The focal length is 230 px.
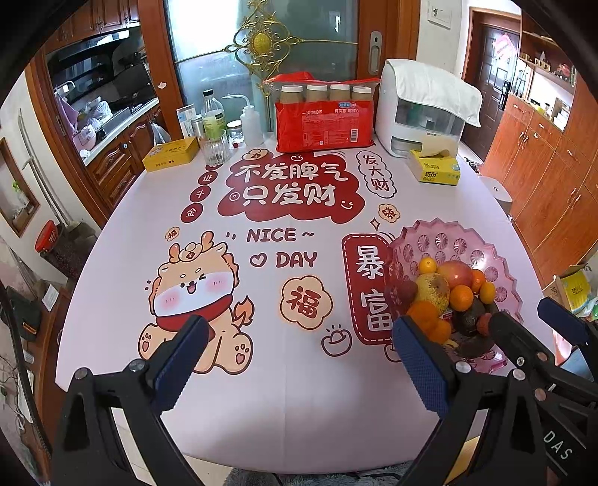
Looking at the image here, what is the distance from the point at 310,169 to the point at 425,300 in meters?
0.425

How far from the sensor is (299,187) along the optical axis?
20.48 inches

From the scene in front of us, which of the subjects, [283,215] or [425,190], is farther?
[425,190]

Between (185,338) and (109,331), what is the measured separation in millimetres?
407

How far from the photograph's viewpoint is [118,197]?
1209 mm

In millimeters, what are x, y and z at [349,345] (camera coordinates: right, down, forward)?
(75, 133, 310)

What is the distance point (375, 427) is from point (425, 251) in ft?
0.977

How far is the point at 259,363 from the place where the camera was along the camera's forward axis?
0.298 m

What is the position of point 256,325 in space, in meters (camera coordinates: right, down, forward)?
(-0.062, 0.109, 0.333)

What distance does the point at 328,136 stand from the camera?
1.909 feet

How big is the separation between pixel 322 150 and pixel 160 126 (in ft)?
5.996

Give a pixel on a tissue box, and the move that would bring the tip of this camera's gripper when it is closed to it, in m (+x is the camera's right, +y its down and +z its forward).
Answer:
(433,170), offset (0.354, -0.250, 0.363)

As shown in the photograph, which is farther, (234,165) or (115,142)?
(115,142)

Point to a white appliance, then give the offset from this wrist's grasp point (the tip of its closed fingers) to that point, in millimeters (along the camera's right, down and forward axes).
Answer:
[422,108], offset (333, -421, 323)

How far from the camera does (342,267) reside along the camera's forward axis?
15.32 inches

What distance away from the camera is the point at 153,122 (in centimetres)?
146.0

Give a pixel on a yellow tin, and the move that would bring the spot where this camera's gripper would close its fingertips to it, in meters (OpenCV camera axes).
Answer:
(169, 153), offset (-0.406, -0.354, 0.468)

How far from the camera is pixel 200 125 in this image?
61.7 centimetres

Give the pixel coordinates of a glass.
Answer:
(216,153)

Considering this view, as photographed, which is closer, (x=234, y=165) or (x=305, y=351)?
(x=305, y=351)

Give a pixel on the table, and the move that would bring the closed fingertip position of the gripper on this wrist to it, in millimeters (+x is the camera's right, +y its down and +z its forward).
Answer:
(292,392), offset (-7, 155, 143)

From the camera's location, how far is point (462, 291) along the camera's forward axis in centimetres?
26.7
